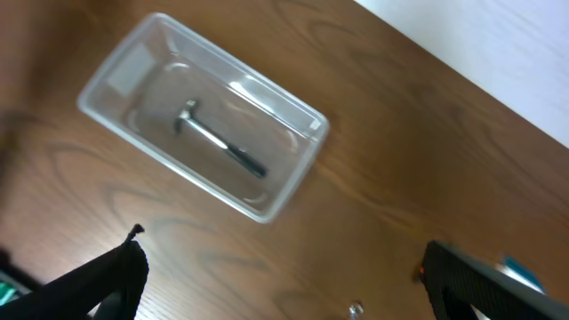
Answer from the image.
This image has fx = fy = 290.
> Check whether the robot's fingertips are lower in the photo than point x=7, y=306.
No.
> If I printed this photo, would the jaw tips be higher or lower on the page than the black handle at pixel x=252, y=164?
Lower.
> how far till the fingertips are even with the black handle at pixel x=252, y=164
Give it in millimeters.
384 mm.
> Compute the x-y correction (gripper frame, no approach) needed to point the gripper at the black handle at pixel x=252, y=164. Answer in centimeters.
Left: 5.5 cm, down: 14.9 cm.
